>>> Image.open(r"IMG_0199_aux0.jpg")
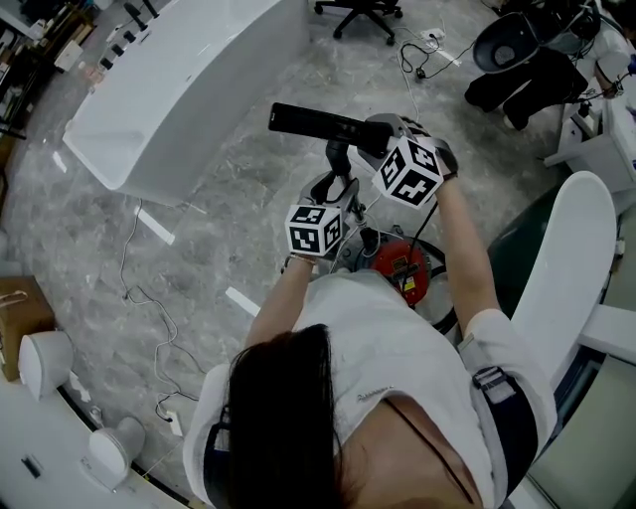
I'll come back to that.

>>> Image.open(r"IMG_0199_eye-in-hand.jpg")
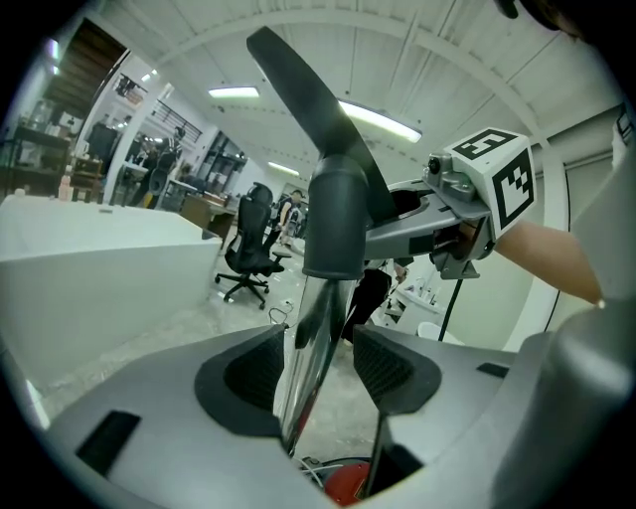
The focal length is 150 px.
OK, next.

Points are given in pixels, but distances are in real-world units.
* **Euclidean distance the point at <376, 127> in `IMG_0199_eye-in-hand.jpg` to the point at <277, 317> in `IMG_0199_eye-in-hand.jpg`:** 2.98 meters.
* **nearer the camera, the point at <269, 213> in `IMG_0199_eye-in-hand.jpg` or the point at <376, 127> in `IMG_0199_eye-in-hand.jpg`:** The point at <269, 213> in `IMG_0199_eye-in-hand.jpg`.
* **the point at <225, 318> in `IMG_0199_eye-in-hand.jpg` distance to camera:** 1.08 meters.
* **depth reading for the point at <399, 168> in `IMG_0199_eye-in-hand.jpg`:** 2.59 meters.
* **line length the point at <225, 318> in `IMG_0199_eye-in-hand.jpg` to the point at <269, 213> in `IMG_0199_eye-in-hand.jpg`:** 0.96 meters.
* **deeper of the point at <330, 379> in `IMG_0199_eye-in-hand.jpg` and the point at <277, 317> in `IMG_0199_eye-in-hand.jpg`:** The point at <277, 317> in `IMG_0199_eye-in-hand.jpg`.
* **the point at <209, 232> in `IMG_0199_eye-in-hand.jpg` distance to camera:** 1.16 meters.
